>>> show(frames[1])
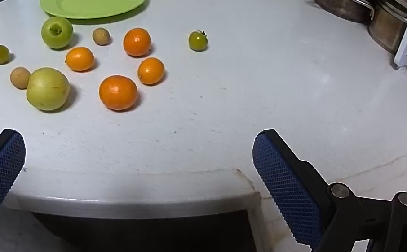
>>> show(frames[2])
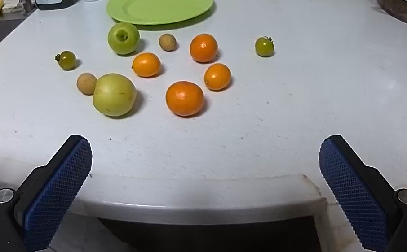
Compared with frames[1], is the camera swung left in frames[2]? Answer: yes
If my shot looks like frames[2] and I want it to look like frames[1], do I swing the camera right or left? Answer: right
